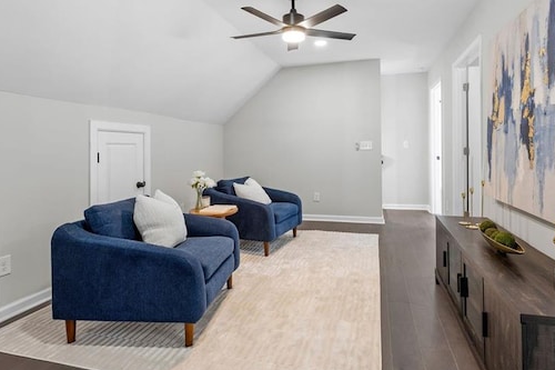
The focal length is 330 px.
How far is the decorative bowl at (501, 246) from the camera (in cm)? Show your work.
Edges: (481, 236), (524, 250)
Actual size ≈ 24.7 cm
Size in pixels = √((524 − 481)² + (250 − 236)²) = 45 px
Depth = focal length × actual size ÷ size in pixels = 330 × 24.7 ÷ 45 = 181.1 cm
